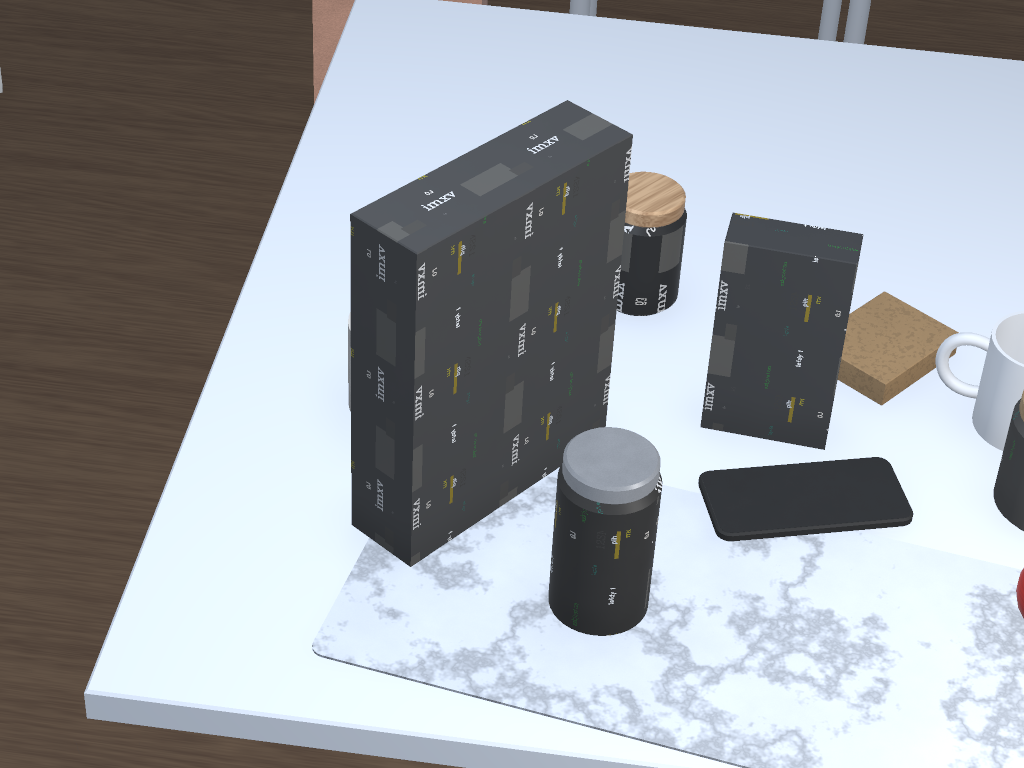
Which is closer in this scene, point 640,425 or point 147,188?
point 640,425

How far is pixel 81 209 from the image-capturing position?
3.053m

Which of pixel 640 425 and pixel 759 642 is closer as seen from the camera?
pixel 759 642

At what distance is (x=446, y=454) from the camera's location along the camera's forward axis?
1.459 m

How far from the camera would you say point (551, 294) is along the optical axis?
4.800 ft

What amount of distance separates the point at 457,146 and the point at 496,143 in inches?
19.74

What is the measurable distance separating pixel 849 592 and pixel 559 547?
0.729ft

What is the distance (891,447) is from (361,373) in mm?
438

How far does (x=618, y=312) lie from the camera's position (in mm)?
1741

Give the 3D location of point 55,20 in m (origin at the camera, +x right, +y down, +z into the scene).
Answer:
(-0.742, -0.591, 3.468)

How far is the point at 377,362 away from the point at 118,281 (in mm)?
1585

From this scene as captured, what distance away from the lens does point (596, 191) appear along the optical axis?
1444mm

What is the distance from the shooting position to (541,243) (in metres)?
1.424

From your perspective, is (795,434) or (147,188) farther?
(147,188)

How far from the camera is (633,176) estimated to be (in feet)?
5.612

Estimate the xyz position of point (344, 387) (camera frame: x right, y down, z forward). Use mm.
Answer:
(-129, 3, 1650)

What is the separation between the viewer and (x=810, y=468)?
62.35 inches
